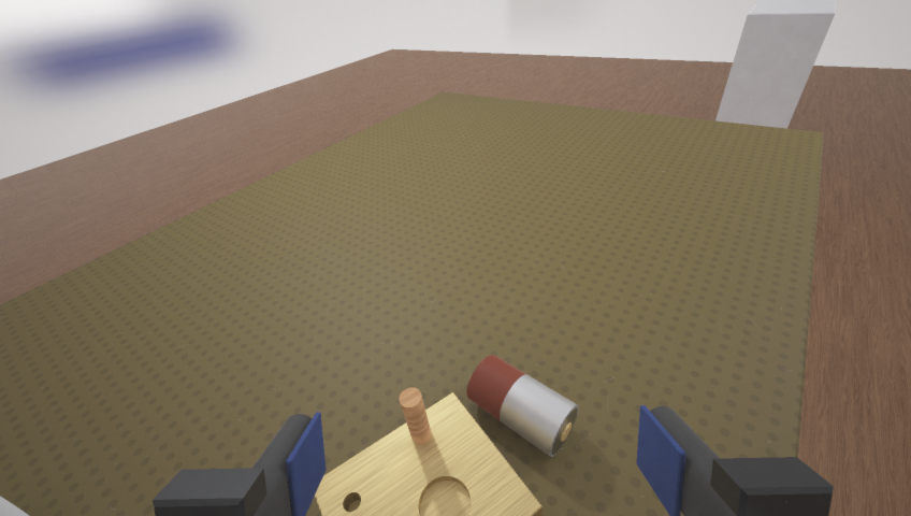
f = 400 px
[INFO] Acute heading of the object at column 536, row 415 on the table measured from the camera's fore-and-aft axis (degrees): 44
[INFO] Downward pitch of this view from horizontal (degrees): 38
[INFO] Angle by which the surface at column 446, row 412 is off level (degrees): 0
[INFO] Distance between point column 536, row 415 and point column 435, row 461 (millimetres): 62
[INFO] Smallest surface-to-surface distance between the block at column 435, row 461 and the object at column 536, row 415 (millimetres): 13
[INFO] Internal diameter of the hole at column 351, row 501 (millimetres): 9
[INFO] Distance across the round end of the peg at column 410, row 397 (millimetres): 11
